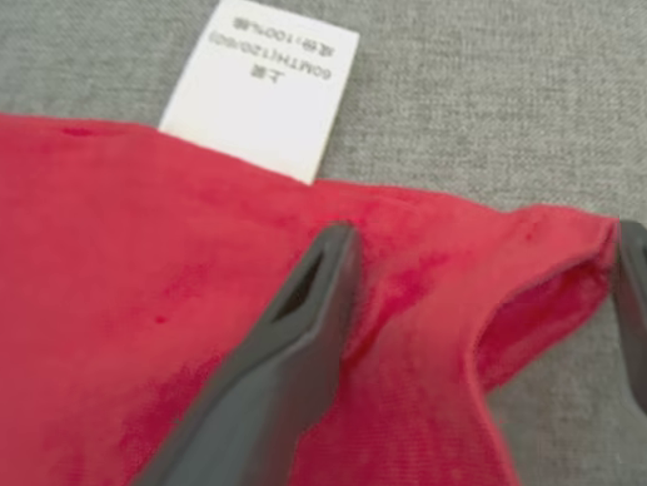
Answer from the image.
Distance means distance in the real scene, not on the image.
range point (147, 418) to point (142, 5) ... 9 centimetres.
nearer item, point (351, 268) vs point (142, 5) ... Point (351, 268).
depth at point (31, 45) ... 13 centimetres.
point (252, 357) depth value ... 8 centimetres.
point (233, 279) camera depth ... 11 centimetres.
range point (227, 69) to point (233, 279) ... 4 centimetres.
